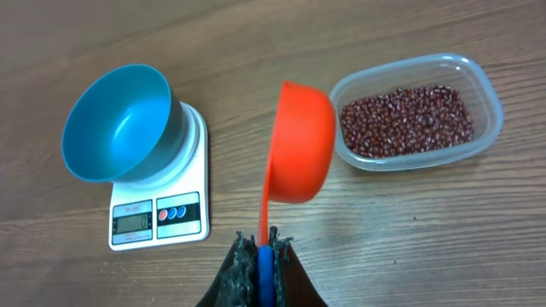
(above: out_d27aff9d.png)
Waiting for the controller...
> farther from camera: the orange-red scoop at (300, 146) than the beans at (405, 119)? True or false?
False
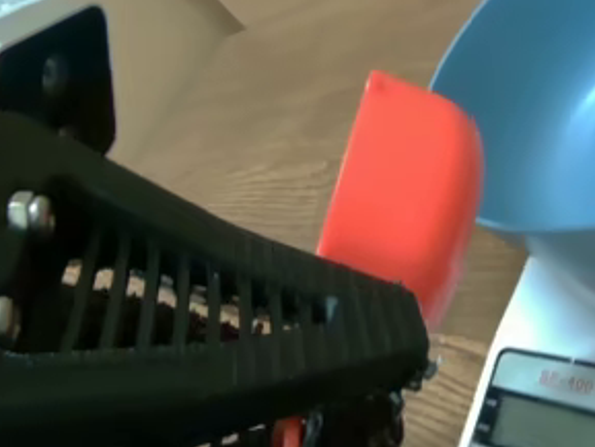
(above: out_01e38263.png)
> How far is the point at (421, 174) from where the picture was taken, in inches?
4.9 in from the camera.
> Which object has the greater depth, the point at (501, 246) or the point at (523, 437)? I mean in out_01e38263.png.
Probably the point at (501, 246).
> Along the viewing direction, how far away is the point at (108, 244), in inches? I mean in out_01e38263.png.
4.3 in from the camera.
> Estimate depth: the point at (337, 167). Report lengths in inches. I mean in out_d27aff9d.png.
About 14.0 in from the camera.
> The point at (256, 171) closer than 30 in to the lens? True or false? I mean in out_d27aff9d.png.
True
